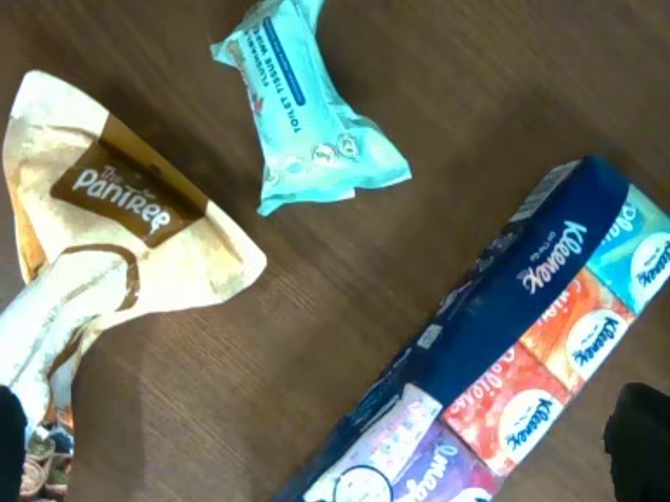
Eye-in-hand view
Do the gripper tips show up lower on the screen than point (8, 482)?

No.

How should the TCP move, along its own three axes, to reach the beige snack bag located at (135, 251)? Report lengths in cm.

In the end effector's own frame, reaching the beige snack bag located at (135, 251) takes a move of 9.7 centimetres to the left, 6.1 centimetres down and 16.5 centimetres forward.

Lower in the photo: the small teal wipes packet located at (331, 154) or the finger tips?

The finger tips are lower in the photo.

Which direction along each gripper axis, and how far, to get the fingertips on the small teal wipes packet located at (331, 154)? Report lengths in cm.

You'd move 0.3 centimetres to the left, 2.3 centimetres down and 19.7 centimetres forward.

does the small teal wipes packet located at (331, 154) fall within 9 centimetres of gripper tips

no

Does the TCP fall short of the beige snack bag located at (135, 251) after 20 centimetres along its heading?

no

